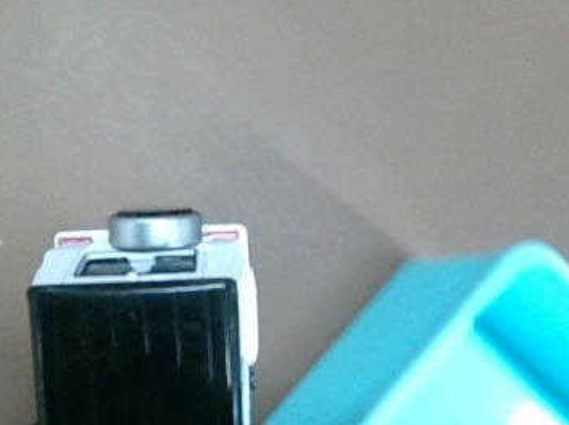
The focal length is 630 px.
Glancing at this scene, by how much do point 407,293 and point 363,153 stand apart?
8.1cm

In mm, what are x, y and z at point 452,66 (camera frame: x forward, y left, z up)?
(344, -86, 76)

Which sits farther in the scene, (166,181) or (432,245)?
(432,245)

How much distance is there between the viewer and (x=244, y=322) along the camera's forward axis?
0.138 metres

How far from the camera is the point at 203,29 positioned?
31.4 cm

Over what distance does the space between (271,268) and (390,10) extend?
147mm

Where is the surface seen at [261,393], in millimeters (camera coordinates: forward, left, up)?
(320, 12, -94)

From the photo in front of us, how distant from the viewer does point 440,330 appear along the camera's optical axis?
23.3cm

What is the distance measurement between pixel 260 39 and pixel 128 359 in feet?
0.758

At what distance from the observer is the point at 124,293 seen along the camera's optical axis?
0.122 meters

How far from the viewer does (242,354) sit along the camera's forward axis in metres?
0.131

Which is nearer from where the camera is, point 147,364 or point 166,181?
point 147,364

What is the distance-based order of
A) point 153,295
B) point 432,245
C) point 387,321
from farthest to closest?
point 432,245 > point 387,321 > point 153,295

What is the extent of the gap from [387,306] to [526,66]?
0.155 meters

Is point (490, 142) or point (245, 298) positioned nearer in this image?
point (245, 298)

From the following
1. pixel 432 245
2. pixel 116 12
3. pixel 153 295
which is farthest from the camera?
pixel 432 245

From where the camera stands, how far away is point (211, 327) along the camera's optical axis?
0.405 ft

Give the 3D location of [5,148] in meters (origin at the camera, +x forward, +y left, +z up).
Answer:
(0.292, 0.137, 0.031)

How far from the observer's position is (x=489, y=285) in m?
0.235

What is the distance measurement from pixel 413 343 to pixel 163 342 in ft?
0.470

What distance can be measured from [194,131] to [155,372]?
0.204 metres

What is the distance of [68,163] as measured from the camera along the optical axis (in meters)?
0.299

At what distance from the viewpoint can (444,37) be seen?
0.343 m
